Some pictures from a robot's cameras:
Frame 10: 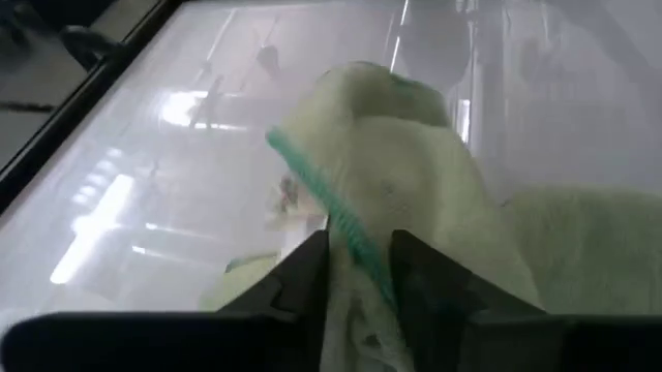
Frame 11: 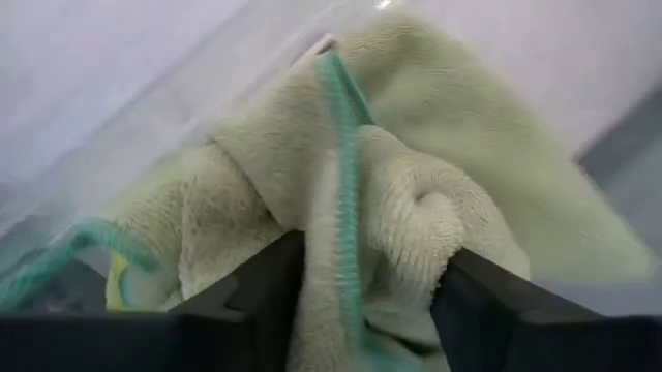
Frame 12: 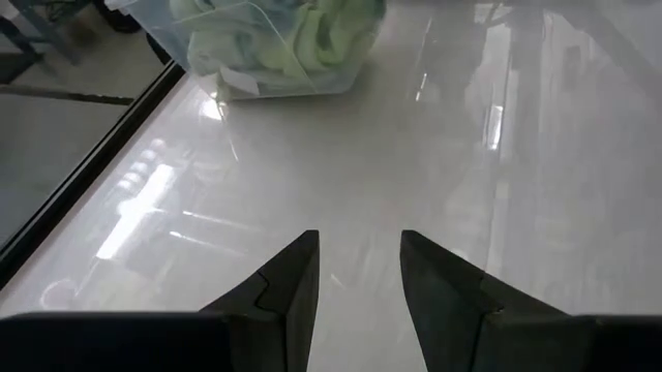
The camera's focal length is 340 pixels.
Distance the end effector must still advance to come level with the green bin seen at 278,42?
The green bin seen at 278,42: 0.243 m.
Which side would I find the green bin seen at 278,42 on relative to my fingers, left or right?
Left!
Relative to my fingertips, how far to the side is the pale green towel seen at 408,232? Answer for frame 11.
Probably 0.008 m to the right.
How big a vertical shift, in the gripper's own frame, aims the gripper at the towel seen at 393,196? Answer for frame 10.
Go 0.013 m up.
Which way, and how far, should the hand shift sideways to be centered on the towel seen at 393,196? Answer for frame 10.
I'd say 0.010 m to the right.
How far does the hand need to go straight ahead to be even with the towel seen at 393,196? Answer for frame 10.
About 0.011 m along the axis.
